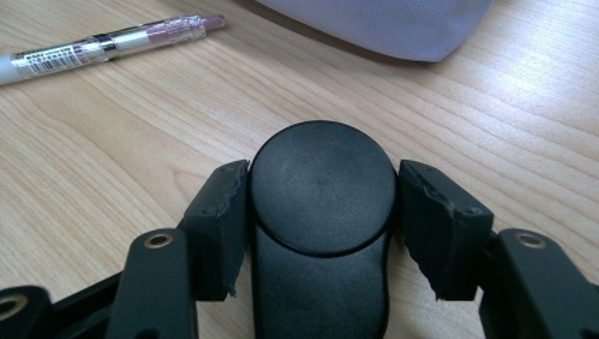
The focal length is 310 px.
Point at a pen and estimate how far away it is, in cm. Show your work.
Location: (38, 62)
Endpoints: (108, 33), (113, 56)
Size in pixels = sqrt((113 - 108)**2 + (56 - 33)**2) = 24 px
Physical size ~ 1.1 cm
Depth = focal length * physical size / size in pixels = 310 * 1.1 / 24 = 14.2 cm
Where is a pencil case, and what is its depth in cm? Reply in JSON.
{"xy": [413, 30], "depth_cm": 12.6}
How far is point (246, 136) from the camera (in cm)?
12.7
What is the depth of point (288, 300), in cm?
7.5
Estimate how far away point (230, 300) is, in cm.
8.5
